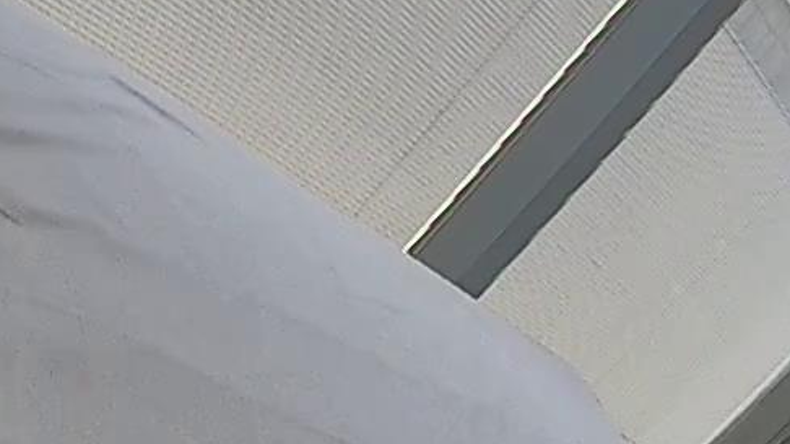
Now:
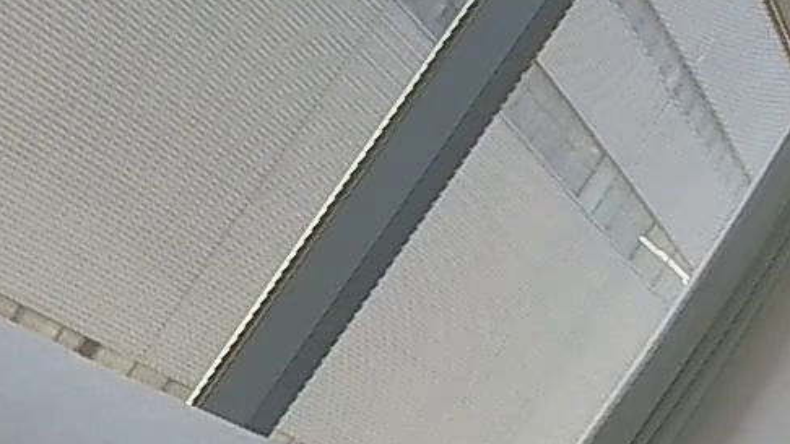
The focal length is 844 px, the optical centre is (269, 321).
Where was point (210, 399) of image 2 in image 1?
[421, 255]
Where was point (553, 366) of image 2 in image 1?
[773, 275]
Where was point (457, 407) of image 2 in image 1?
[669, 301]
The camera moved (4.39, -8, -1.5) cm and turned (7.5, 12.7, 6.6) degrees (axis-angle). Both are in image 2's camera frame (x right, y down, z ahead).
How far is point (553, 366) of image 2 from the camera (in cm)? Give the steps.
In image 1: (773, 275)
Lens distortion: too large to triangulate
Estimated depth ≈ 202.6 cm
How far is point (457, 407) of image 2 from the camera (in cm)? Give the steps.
In image 1: (669, 301)
Lens distortion: too large to triangulate
Estimated depth ≈ 191.2 cm
